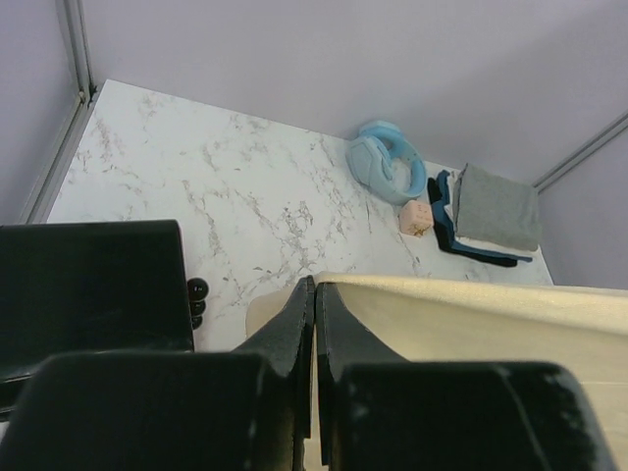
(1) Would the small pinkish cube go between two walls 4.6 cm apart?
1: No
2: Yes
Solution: 1
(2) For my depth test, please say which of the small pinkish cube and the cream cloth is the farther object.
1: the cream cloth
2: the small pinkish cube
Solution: 2
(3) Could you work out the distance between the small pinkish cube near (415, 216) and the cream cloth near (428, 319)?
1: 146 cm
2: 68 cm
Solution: 2
